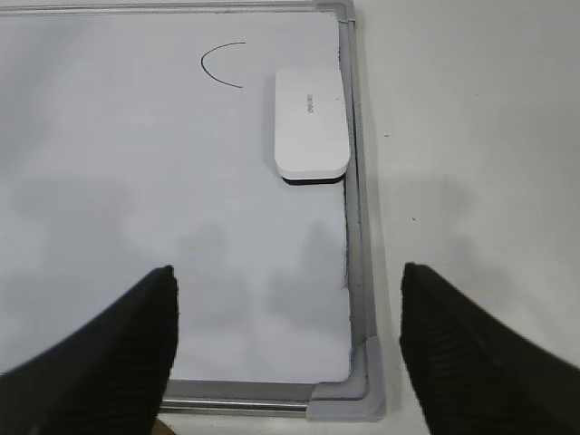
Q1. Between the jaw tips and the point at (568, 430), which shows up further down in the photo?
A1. the point at (568, 430)

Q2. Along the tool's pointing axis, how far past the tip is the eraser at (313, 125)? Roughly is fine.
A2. 25 cm

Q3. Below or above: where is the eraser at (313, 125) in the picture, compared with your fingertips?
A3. above

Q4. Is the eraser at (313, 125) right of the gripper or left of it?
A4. right

